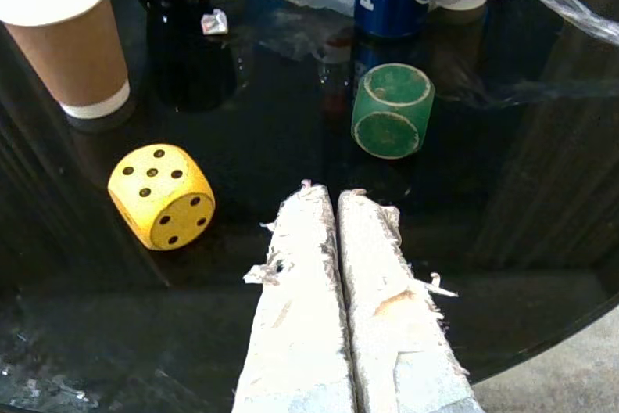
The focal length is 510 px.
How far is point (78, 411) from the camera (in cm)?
27.4
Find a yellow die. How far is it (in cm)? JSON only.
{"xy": [162, 196], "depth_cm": 29.3}
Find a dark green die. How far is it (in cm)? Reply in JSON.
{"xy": [392, 110], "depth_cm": 33.1}
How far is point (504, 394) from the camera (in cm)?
69.3
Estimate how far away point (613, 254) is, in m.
0.319
